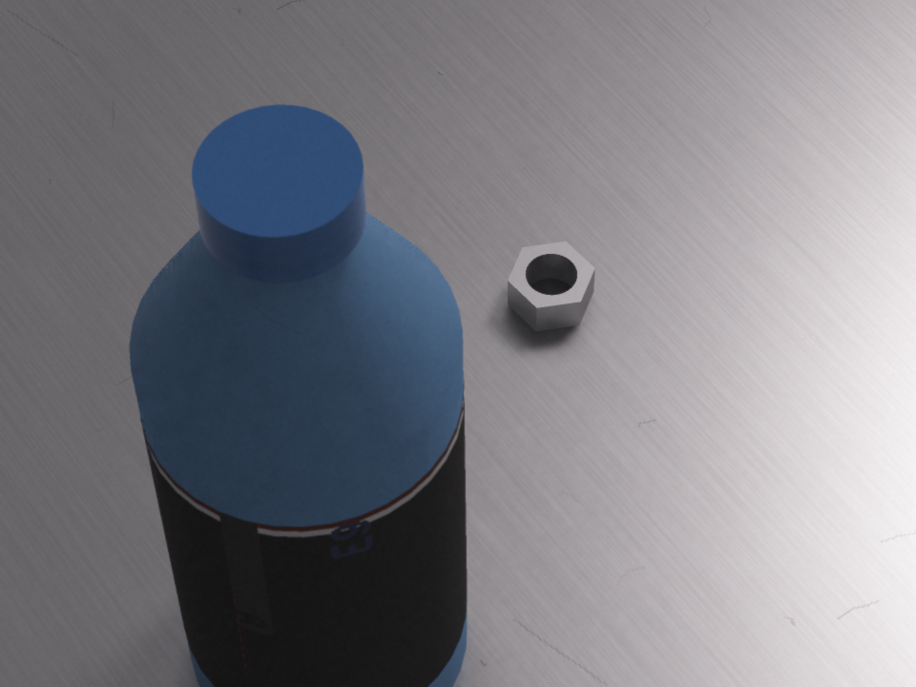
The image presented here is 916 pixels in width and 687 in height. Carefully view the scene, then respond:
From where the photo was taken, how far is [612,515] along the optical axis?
57.8cm

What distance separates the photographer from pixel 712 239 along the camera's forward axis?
0.63 meters

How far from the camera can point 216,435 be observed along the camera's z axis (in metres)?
0.45

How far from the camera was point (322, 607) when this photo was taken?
1.595 feet

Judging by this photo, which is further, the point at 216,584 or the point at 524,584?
the point at 524,584

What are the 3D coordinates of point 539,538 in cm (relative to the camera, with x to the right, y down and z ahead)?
(1.9, 4.6, 57.4)

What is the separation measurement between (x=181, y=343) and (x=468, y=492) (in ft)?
0.49

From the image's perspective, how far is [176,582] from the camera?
1.701ft

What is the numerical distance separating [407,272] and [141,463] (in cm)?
15.6

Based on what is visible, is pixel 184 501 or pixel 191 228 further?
pixel 191 228

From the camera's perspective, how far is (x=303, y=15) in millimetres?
673

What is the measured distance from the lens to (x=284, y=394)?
1.444 ft

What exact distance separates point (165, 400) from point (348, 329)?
0.04m

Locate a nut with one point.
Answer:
(551, 266)

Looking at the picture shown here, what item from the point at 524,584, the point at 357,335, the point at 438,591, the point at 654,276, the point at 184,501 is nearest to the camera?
the point at 357,335

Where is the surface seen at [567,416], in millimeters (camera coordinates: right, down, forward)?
(27, 18, 595)

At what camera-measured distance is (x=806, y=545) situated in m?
0.57

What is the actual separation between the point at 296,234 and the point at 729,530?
0.636 feet
